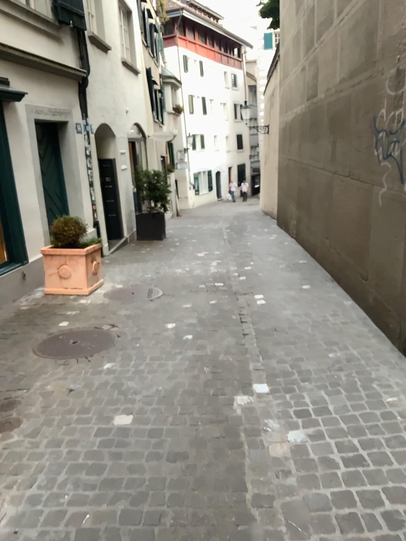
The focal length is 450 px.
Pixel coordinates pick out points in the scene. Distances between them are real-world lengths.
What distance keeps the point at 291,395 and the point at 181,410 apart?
71 centimetres

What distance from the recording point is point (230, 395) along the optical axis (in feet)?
9.63

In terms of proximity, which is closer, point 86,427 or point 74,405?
point 86,427

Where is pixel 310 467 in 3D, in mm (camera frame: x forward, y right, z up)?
(2221, 523, -968)

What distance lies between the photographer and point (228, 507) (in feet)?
6.52

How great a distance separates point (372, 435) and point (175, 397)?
1.19 metres

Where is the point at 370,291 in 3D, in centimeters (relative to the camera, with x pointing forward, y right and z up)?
(396, 145, -20)

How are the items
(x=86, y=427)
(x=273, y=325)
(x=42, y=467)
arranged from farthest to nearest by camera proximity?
1. (x=273, y=325)
2. (x=86, y=427)
3. (x=42, y=467)

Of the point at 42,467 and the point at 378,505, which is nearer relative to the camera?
the point at 378,505

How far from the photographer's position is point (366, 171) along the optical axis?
420 cm

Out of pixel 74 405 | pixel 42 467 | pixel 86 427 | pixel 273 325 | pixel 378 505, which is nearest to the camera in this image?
pixel 378 505

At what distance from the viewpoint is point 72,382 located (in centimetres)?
318

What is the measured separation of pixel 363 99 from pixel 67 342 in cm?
347

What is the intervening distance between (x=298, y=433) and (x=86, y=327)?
8.05 feet

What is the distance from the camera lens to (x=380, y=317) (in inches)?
149

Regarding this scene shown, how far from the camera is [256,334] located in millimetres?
3969

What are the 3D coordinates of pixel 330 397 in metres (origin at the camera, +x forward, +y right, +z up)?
(2.83, 0.78, -0.80)

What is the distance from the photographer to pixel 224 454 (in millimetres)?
2342

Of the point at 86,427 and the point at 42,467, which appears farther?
the point at 86,427

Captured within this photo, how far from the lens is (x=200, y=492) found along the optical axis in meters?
2.08

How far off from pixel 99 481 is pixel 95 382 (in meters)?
1.06

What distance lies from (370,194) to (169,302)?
2.31 metres

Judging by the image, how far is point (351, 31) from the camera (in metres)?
4.55
